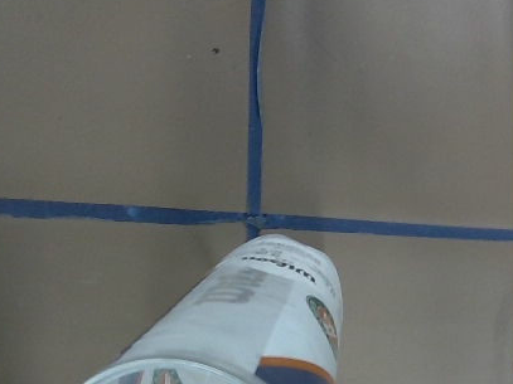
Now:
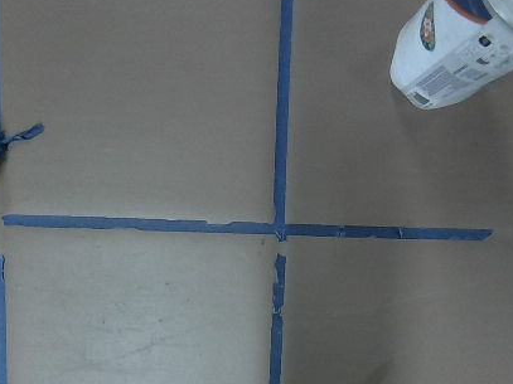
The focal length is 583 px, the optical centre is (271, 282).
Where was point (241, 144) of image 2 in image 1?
out of view
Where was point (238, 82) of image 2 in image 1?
out of view
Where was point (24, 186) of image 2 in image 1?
out of view
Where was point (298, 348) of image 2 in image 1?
out of view
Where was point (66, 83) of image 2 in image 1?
out of view
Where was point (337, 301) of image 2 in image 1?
out of view
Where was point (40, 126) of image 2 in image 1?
out of view
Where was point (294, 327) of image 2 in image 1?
out of view
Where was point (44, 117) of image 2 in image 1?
out of view
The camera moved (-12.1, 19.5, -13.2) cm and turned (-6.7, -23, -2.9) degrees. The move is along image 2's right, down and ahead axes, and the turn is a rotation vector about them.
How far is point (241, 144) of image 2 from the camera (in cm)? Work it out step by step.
Match in image 1: out of view, so can't triangulate
Estimated depth ~ 49.2 cm
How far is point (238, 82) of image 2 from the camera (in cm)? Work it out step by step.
Match in image 1: out of view, so can't triangulate
Estimated depth ~ 48.5 cm
